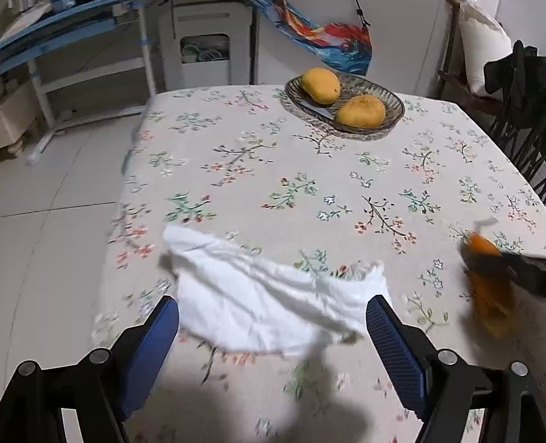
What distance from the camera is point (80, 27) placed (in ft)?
1.838

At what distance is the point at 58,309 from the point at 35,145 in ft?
2.971

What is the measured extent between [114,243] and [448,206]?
28.3 cm

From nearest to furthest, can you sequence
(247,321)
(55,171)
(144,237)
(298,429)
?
(298,429), (247,321), (144,237), (55,171)

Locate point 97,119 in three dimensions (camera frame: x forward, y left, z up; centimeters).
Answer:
(107.8, 82.2, 48.4)

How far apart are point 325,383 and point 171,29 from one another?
1.123 meters

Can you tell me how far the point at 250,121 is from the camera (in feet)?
0.929

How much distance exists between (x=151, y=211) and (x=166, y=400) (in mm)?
134

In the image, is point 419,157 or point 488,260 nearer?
point 488,260

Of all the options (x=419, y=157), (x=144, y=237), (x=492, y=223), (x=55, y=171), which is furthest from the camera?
(x=55, y=171)

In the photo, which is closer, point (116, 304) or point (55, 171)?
point (116, 304)

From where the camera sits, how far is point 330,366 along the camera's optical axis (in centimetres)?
13.8

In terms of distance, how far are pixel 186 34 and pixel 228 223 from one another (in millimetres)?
997

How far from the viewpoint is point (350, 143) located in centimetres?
27.4

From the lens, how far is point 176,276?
166 mm

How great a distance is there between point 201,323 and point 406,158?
251 mm

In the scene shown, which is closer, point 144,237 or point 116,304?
point 116,304

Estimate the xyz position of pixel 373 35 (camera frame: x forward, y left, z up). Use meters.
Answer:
(0.926, -0.415, 0.770)

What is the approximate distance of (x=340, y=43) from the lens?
2.971 ft

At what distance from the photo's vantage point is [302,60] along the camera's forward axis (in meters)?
0.999

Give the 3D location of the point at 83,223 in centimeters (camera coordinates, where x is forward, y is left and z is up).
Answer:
(72.0, 57.9, -0.3)

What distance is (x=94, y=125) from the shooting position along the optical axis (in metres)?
1.071

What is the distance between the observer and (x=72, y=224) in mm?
711
